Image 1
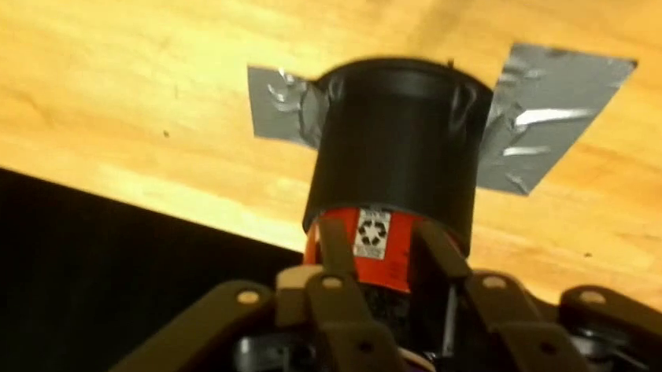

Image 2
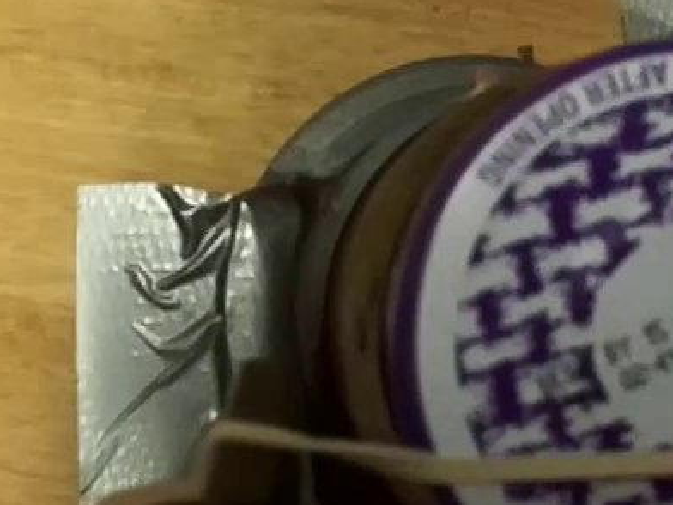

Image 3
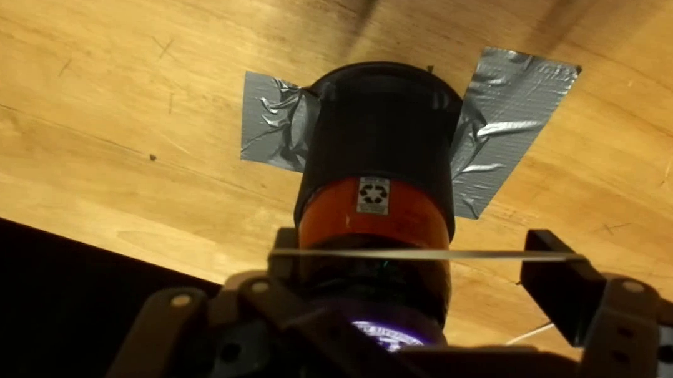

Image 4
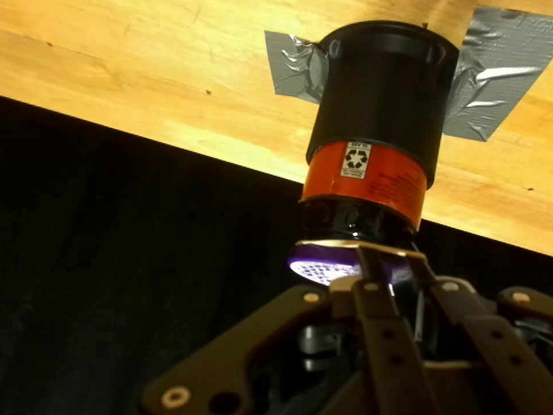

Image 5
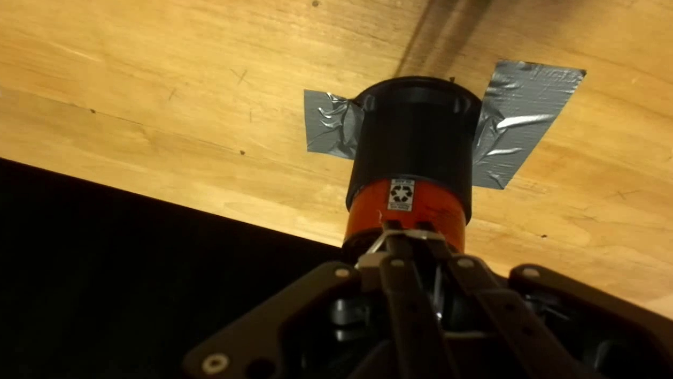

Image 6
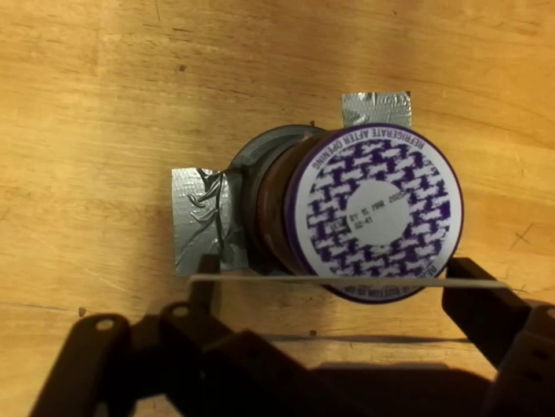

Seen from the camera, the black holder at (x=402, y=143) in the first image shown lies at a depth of 25.7 centimeters.
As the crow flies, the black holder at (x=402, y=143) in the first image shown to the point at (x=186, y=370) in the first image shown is 17.1 centimeters.
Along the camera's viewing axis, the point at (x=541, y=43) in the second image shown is 26.7 centimeters out.
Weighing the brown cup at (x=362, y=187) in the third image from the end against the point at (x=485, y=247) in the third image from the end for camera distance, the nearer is the brown cup at (x=362, y=187) in the third image from the end.
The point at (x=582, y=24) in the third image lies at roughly 20.7 centimeters from the camera.
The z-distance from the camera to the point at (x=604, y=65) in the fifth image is 21.2 centimeters.
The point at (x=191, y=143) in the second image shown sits 26.2 centimeters from the camera.
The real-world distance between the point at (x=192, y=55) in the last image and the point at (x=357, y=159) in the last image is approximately 16.4 centimeters.
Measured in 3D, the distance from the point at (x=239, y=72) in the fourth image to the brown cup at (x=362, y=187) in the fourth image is 15.4 centimeters.
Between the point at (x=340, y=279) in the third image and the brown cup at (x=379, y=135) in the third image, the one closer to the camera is the point at (x=340, y=279) in the third image.
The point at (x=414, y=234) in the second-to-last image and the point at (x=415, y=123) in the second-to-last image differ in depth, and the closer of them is the point at (x=414, y=234) in the second-to-last image.
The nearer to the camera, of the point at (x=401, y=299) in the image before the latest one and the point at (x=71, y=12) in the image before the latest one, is the point at (x=401, y=299) in the image before the latest one.
